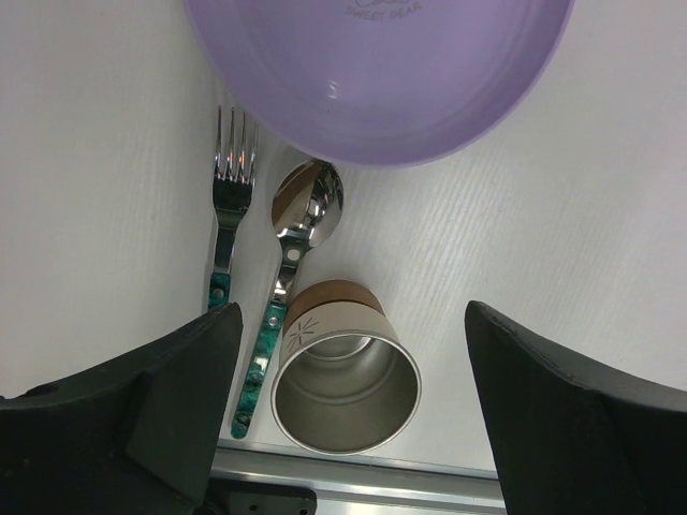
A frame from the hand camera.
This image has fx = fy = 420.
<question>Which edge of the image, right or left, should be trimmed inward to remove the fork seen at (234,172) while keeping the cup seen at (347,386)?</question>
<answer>Left.</answer>
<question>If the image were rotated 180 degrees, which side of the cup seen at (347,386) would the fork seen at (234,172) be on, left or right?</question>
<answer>Right.</answer>
